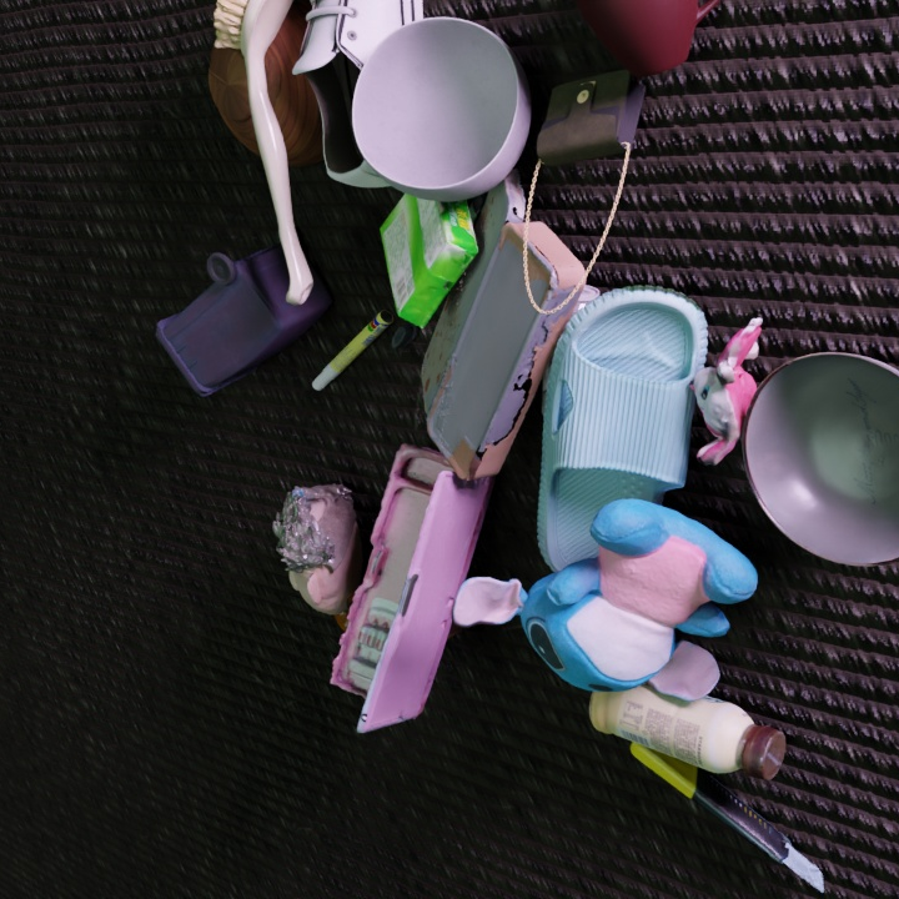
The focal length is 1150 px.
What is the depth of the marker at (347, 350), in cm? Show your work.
Opposite edges: (390, 313), (313, 390)
Real span across the line of sight ≈ 10.1 cm
Span in the image = √((390 − 313)² + (390 − 313)²) = 109 px
Depth = focal length × real span / span in the image = 1150 × 10.1 / 109 = 106.6 cm
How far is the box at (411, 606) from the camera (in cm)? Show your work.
Opposite edges: (442, 457), (360, 732)
Real span across the line of sight ≈ 24.5 cm
Span in the image = √((442 − 360)² + (732 − 457)²) = 287 px
Depth = focal length × real span / span in the image = 1150 × 24.5 / 287 = 98.2 cm
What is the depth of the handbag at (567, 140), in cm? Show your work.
Opposite edges: (601, 74), (551, 316)
Real span across the line of sight ≈ 17.2 cm
Span in the image = √((601 − 551)² + (316 − 74)²) = 247 px
Depth = focal length × real span / span in the image = 1150 × 17.2 / 247 = 80.1 cm
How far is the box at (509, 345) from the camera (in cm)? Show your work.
Opposite edges: (548, 227), (452, 467)
Real span across the line of sight ≈ 20.5 cm
Span in the image = √((548 − 452)² + (467 − 227)²) = 258 px
Depth = focal length × real span / span in the image = 1150 × 20.5 / 258 = 91.4 cm
